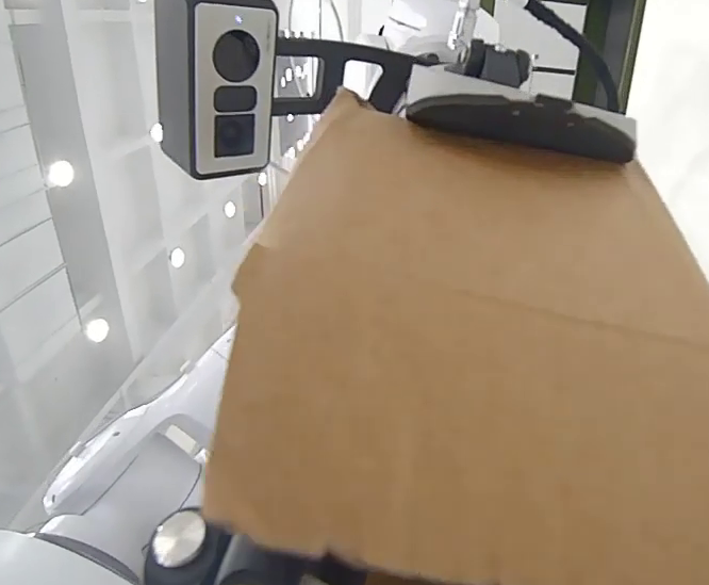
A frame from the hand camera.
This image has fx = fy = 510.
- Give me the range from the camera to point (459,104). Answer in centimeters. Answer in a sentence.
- From the viewpoint of this photo, point (459,104) is 11.2 centimeters away.
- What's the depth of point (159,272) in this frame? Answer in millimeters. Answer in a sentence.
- The camera is separated from point (159,272) by 5431 millimeters.
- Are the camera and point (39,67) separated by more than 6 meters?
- Nope
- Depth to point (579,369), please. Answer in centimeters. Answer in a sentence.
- The distance between the lens and point (579,369) is 7.1 centimeters.
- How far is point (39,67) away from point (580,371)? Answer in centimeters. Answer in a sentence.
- The distance of point (39,67) from point (580,371) is about 511.6 centimeters.
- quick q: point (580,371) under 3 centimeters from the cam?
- Nope
